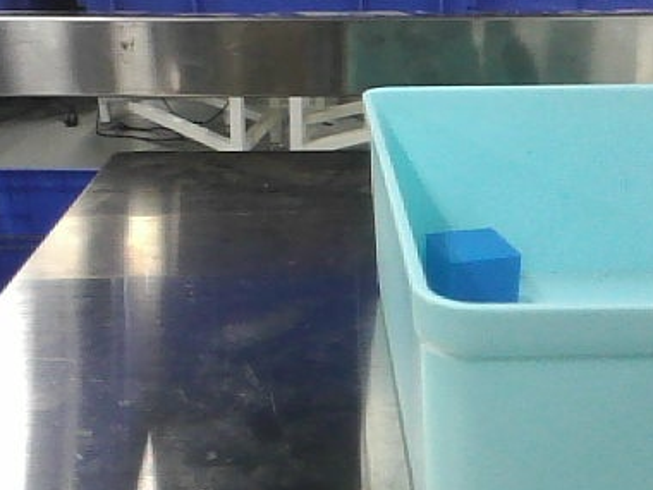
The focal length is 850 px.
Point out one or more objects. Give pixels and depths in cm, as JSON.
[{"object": "blue foam cube", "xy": [482, 263], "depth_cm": 38.2}, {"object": "white metal frame", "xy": [232, 122], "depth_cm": 288.5}, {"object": "stainless steel shelf rail", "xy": [19, 55], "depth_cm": 63.9}]
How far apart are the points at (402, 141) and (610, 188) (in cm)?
10.9
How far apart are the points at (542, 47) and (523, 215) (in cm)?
25.5
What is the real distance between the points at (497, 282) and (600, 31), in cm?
32.9
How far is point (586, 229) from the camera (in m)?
0.436
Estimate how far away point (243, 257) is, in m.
0.698
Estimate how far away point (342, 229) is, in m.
0.694
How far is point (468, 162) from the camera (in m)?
0.424
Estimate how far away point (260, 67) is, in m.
0.638
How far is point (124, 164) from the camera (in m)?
0.657
